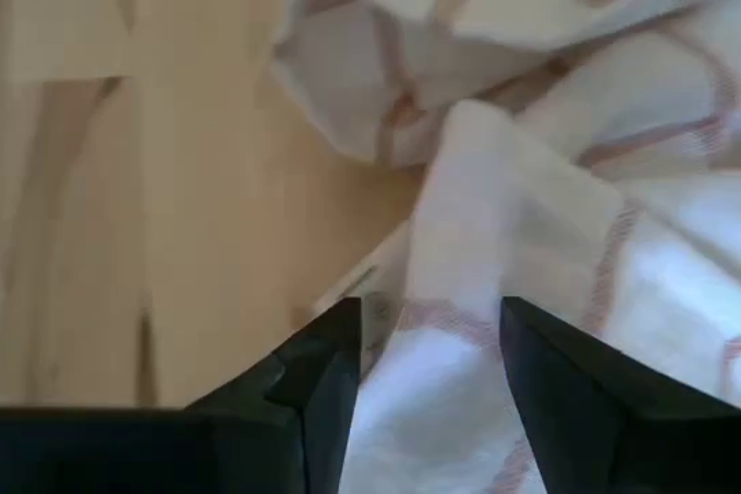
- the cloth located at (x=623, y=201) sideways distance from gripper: right by 4.8 centimeters
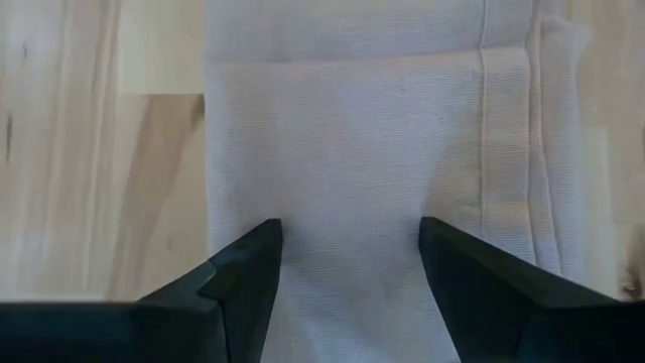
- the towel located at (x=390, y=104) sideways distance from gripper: right by 1.3 centimeters
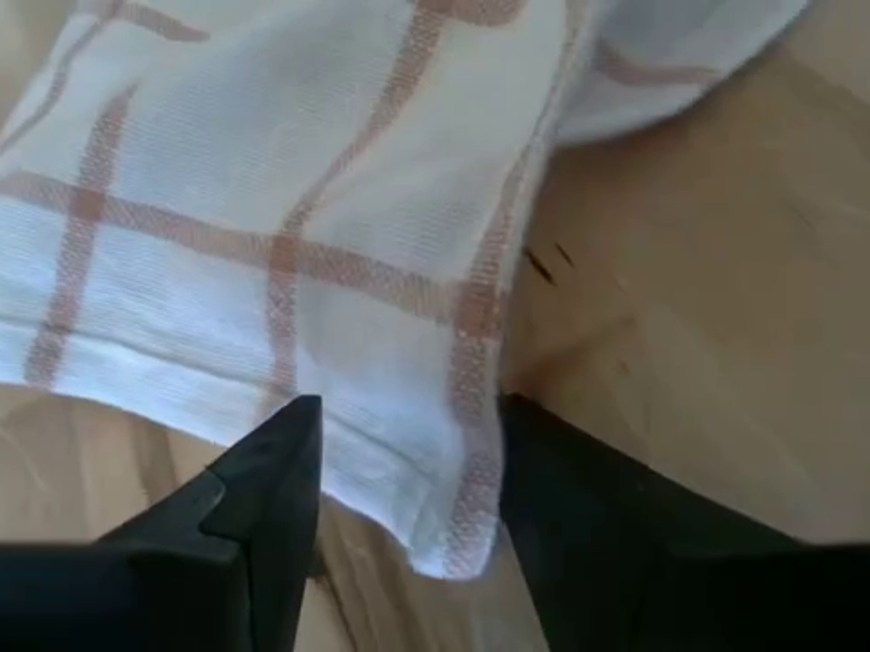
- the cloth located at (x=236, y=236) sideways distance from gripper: left by 3.6 centimeters
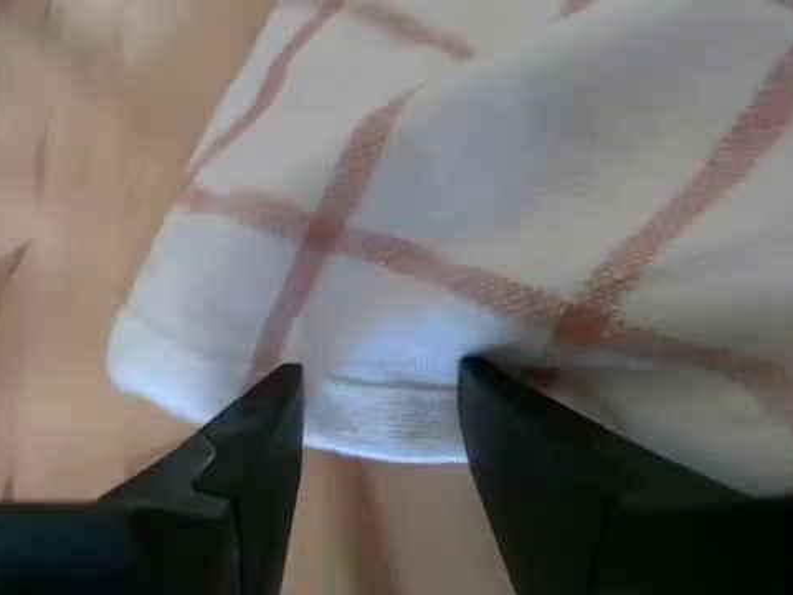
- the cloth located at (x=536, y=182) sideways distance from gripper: right by 3.2 centimeters
